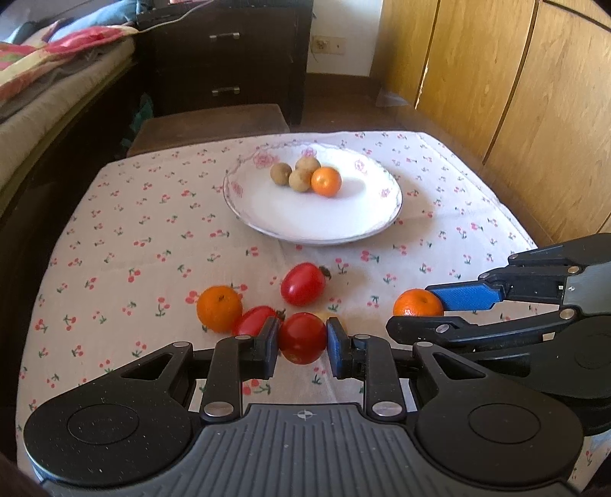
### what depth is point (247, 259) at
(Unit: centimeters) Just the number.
25.3

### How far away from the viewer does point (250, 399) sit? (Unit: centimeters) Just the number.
17.4

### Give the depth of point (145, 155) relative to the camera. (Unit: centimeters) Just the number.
37.5

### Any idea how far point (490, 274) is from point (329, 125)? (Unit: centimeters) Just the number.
102.8

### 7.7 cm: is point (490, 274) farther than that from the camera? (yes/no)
Yes.

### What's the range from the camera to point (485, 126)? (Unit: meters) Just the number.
0.684

